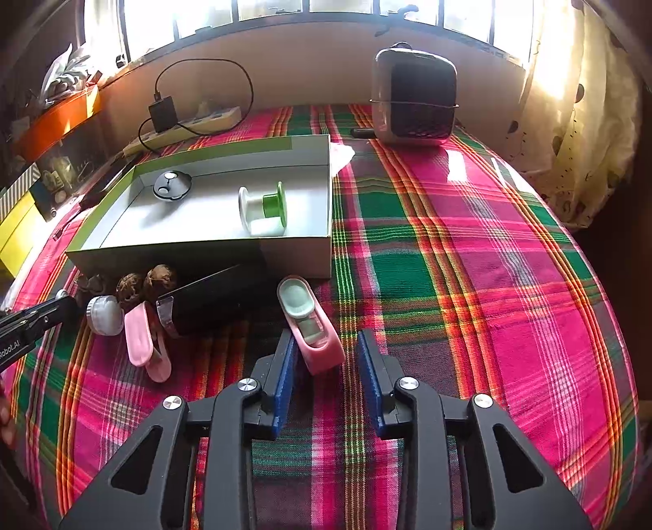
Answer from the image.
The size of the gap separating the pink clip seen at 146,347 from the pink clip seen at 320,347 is 0.070 m.
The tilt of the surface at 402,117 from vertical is 3°.
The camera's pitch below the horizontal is 49°.
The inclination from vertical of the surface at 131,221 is 89°.
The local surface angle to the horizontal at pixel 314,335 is 10°.
